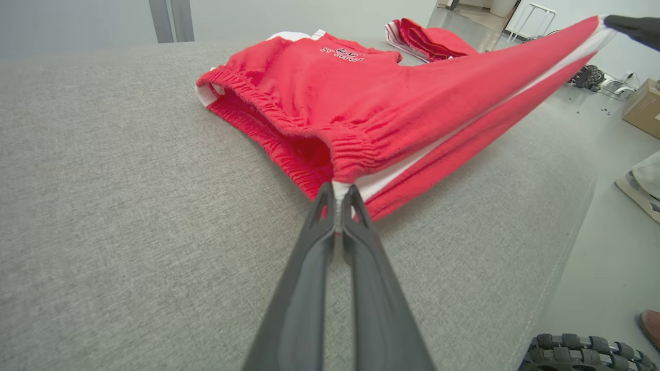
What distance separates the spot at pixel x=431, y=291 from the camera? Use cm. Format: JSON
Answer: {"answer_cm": 15.6}
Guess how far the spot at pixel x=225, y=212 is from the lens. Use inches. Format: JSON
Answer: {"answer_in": 6.0}
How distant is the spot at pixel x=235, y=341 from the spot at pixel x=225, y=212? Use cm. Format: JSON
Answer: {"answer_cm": 7.0}
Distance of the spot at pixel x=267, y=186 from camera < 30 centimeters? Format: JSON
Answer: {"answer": true}
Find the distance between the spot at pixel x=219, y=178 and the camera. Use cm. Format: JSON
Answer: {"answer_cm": 16.7}
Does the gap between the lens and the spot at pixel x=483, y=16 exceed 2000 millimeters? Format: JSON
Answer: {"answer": true}
